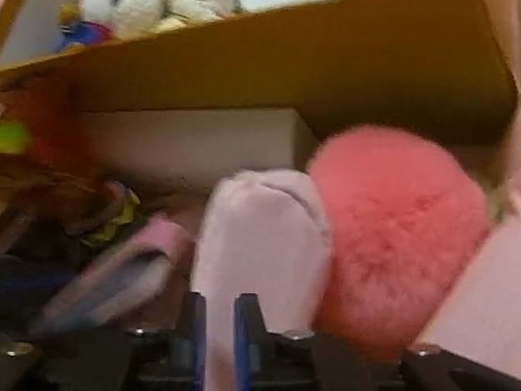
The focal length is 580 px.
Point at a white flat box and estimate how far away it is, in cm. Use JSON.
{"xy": [191, 143], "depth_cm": 29.6}
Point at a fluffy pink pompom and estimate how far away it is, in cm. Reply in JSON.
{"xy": [393, 229], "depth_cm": 18.8}
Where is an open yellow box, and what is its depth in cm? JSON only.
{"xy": [269, 58], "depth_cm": 23.8}
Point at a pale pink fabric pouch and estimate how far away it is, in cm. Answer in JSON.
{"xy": [261, 260], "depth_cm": 16.0}
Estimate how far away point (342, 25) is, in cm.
20.7
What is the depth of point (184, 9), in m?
0.33
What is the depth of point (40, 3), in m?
0.38
